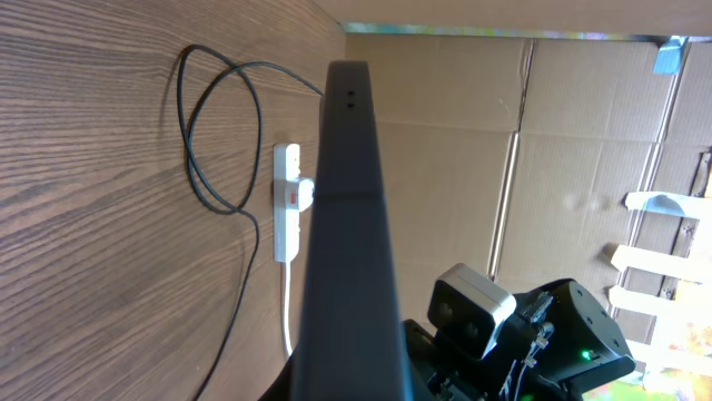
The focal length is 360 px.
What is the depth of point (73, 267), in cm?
27.5
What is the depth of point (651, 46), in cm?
77.2
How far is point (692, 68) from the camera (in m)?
0.765
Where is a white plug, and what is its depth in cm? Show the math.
Pixel: (293, 187)
Edges: (293, 144), (293, 257)
Span in the image = 257 − 144 = 113 px
Actual span ≈ 20.3 cm
Distance = focal length × actual span / span in the image = 360 × 20.3 / 113 = 64.7 cm
